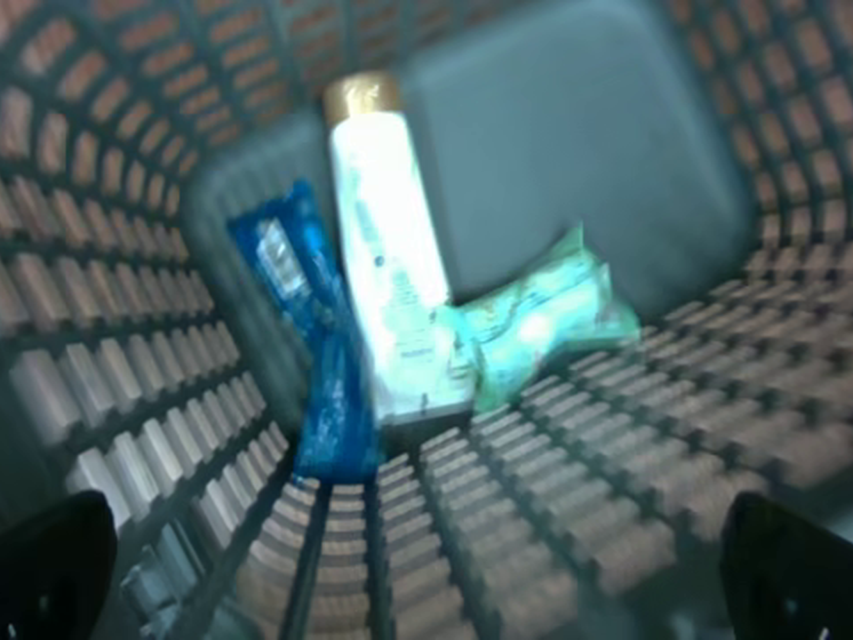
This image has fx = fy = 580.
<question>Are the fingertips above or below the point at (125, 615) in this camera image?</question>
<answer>above</answer>
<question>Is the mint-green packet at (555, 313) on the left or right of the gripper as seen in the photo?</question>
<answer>right</answer>
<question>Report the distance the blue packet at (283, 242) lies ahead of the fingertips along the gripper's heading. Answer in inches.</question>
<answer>10.4 inches</answer>
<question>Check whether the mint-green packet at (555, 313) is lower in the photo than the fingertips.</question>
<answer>no</answer>
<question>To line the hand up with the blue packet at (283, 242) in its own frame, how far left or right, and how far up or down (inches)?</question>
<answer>left by 3.0 inches and down by 1.5 inches</answer>
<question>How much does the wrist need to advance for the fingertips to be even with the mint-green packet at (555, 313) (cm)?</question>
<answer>24.2 centimetres</answer>
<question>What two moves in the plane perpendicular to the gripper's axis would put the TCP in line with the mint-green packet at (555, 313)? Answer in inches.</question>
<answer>right by 3.4 inches and down by 3.0 inches</answer>
